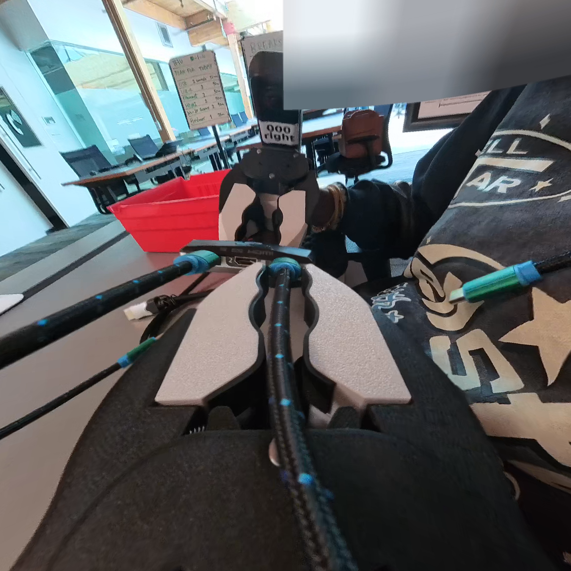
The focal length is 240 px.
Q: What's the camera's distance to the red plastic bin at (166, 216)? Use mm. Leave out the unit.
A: 413
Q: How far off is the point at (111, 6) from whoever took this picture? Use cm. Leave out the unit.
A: 324.1
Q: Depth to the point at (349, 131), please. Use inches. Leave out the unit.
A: 71.8
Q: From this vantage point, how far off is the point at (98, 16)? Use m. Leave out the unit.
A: 4.249
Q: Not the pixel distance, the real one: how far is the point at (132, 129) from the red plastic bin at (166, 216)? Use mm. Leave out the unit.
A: 5843
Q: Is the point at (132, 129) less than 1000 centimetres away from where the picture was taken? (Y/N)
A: Y.
